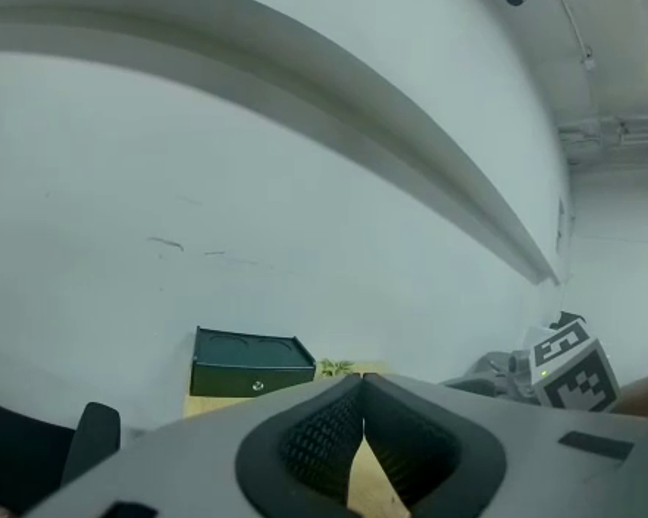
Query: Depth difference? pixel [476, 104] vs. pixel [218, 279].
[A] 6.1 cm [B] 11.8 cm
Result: B
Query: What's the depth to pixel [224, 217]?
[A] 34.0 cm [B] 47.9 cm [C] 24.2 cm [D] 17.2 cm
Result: B
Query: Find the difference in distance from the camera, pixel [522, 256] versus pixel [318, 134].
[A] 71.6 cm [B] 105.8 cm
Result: A
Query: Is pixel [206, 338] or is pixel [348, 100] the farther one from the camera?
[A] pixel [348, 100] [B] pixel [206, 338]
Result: A
